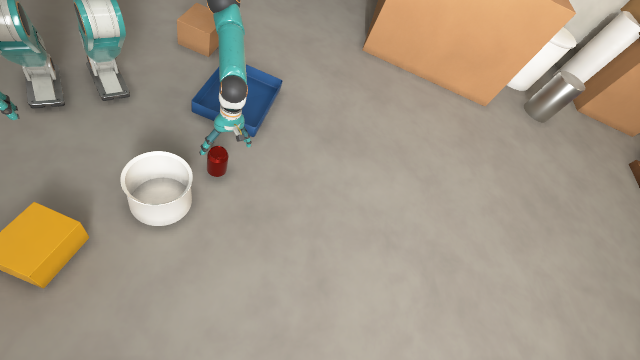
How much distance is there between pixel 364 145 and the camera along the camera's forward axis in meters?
1.502

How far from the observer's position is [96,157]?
42.24 inches

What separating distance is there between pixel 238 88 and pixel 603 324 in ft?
5.597

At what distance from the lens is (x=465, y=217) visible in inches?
57.00

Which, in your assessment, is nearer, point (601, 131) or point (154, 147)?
point (154, 147)

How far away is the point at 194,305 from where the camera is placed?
0.923m

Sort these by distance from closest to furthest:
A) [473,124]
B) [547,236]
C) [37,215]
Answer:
[37,215]
[547,236]
[473,124]

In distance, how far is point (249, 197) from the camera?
1.167m

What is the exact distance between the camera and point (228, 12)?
35.79 inches

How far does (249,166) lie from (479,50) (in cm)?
143.1

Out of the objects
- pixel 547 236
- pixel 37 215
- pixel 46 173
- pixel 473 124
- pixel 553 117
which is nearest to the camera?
pixel 37 215

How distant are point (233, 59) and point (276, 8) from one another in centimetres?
125.7

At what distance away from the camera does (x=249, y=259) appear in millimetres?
1044

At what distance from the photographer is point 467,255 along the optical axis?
133.2 cm

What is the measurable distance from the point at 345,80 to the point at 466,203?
2.853 feet

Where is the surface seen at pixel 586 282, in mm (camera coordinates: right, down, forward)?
(1198, 461, 1458)

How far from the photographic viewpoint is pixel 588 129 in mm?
2306

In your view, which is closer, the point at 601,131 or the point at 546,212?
the point at 546,212

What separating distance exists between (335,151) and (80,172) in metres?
0.922

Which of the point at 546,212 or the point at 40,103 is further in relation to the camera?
the point at 546,212

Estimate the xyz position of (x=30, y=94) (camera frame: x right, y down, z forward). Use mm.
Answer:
(-979, -289, 1098)

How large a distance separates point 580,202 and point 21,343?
2382mm

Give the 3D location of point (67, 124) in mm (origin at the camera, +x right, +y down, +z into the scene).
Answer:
(-860, -189, 1105)
